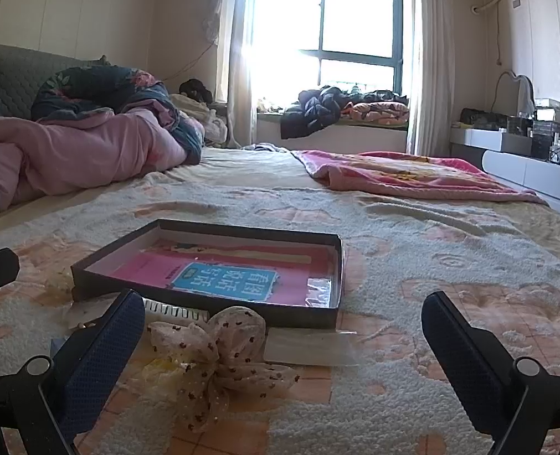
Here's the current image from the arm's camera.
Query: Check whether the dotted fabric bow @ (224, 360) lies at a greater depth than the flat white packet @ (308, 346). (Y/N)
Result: N.
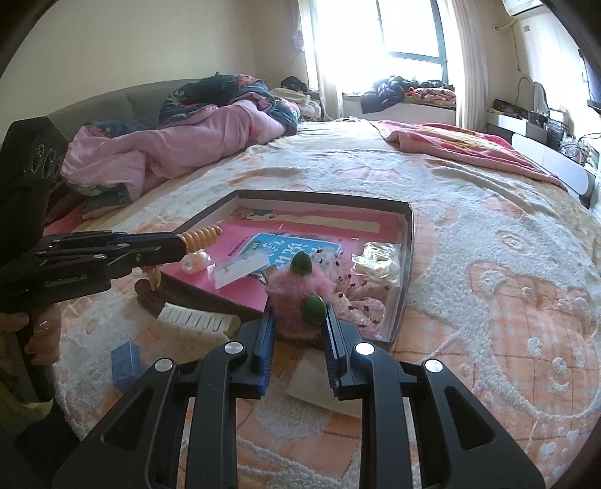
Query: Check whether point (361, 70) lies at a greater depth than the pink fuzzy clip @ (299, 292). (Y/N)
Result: Y.
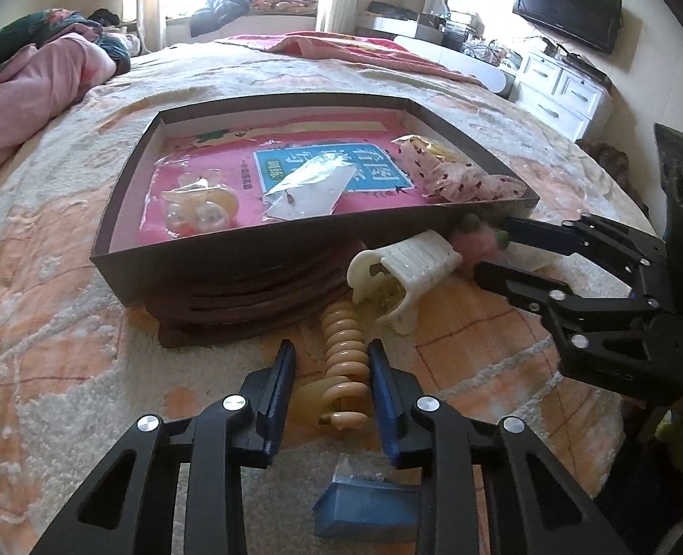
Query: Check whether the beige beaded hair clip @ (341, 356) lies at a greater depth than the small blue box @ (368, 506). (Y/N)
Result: Y.
